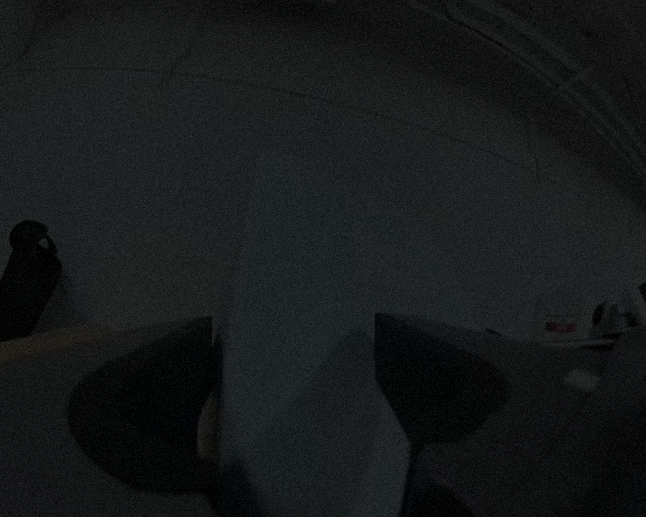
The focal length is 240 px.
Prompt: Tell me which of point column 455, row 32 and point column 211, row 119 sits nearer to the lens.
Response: Point column 211, row 119

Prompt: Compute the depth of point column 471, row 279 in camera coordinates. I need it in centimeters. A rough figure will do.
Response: 123 centimeters

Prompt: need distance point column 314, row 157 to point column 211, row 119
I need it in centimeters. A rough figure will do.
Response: 55 centimeters

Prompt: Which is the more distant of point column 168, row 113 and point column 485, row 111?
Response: Point column 485, row 111

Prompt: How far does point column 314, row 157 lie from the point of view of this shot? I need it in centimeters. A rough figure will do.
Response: 106 centimeters

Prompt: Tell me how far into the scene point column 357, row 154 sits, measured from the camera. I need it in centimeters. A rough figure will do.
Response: 111 centimeters

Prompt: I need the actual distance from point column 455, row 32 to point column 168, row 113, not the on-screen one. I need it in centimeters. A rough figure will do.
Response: 240 centimeters

